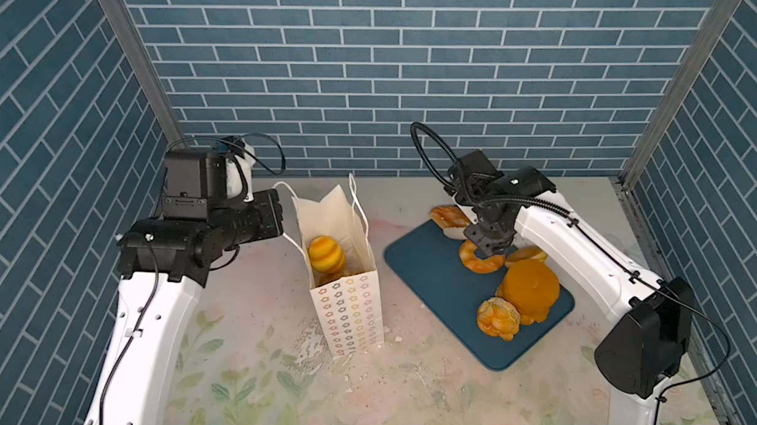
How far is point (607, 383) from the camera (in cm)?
56.0
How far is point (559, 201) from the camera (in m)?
0.59
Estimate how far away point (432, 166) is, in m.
0.79
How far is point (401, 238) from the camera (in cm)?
111.6
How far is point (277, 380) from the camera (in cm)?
89.2
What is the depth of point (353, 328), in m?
0.83
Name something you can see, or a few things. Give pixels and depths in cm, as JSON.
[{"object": "white paper bag", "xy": [344, 279], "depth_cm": 72.6}, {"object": "long oval yellow bread", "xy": [327, 259], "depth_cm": 89.9}, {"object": "large round orange cake", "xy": [532, 286], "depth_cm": 92.3}, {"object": "knotted yellow bread roll", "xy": [498, 317], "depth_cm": 89.3}]
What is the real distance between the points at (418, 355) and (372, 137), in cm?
56.6
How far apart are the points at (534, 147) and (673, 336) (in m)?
0.76
